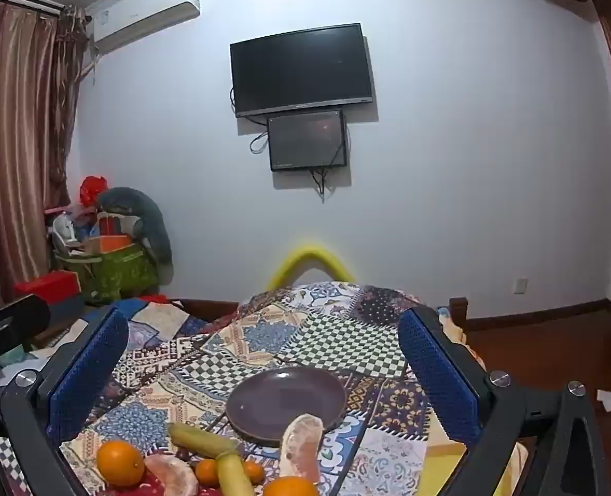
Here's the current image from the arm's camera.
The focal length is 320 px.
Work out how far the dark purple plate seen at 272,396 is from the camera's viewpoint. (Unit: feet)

1.7

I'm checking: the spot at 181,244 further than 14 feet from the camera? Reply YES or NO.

NO

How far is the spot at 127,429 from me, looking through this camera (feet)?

1.2

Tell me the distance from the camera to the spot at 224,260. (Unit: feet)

6.1

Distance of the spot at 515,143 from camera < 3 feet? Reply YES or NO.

NO

